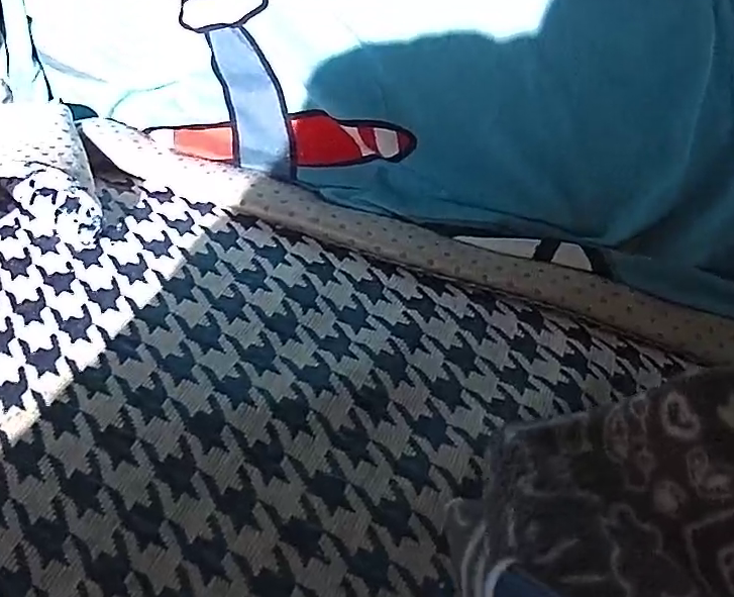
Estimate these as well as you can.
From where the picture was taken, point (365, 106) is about 387 mm away.
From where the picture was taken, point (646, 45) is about 340 mm away.
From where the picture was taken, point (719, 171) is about 345 mm away.
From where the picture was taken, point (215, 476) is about 250 mm away.
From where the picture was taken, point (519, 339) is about 331 mm away.
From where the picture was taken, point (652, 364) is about 333 mm away.
